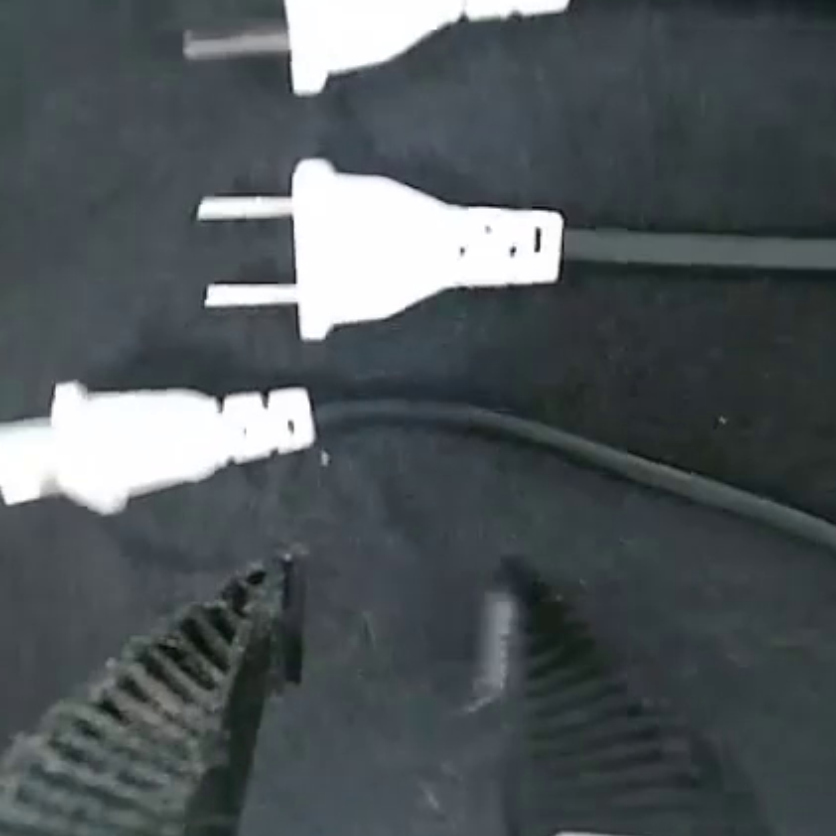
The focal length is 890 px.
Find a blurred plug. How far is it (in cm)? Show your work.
Position in the image: (145, 441)
Edge pixels: (138, 494), (141, 389)
Size in the image = √((141 - 138)² + (494 - 389)²) = 105 px
True size ≈ 1.8 cm
Distance from the camera = focal length × true size / size in the image = 890 × 1.8 / 105 = 15.3 cm
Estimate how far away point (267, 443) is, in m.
0.148
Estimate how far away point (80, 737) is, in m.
0.097
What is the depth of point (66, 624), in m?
0.164
